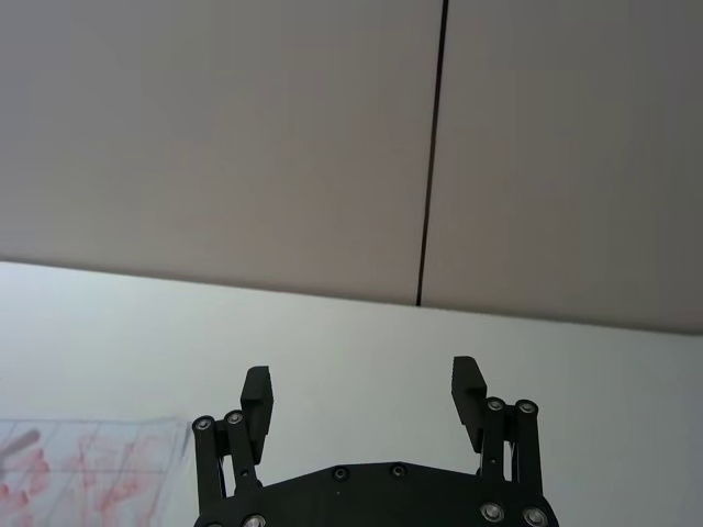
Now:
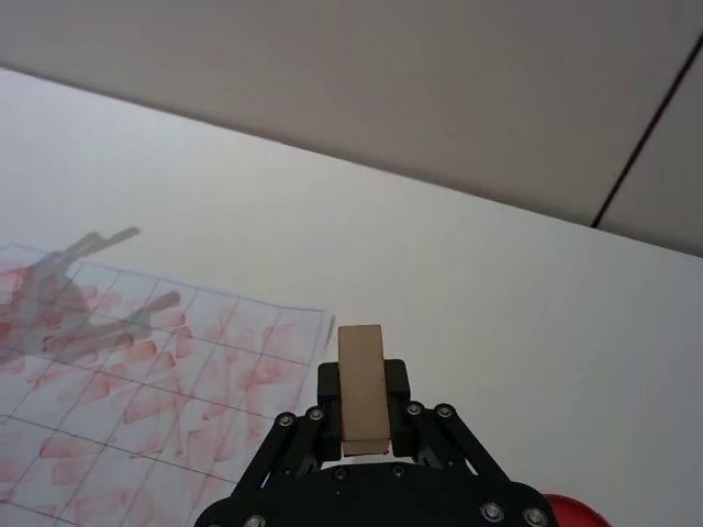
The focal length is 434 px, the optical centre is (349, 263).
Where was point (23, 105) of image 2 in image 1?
out of view
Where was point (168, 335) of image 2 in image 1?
[23, 474]
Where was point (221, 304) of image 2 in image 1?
[82, 432]
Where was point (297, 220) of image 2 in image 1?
[161, 341]
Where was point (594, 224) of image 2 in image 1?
[418, 302]
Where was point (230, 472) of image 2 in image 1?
out of view
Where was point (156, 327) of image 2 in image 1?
[11, 469]
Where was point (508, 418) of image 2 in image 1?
hidden
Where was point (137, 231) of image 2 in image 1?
out of view
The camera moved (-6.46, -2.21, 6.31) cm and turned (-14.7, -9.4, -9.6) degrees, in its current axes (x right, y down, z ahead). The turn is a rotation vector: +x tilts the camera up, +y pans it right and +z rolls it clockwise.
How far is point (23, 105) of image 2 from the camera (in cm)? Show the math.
Same point in image 1: out of view, so can't triangulate
Depth by eye ≈ 46.8 cm
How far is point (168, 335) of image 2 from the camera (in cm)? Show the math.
Same point in image 1: (23, 474)
Lens distortion: small
Corrected for the turn = (23, 474) rotated by (14.7, 9.4, 9.6) degrees = (123, 295)
Parallax in x = 123 − 168 = -45 px
Pixels from centre = 123 − 349 = -226 px
Depth = (focal length × move right − pixels from centre × move ahead) ÷ parallax = (434 × (-6.46) − (-226) × 6.31) ÷ (-45) = (-2803.64 − (-1426.06)) ÷ (-45) = -1377.58 ÷ (-45) = 30.6 cm
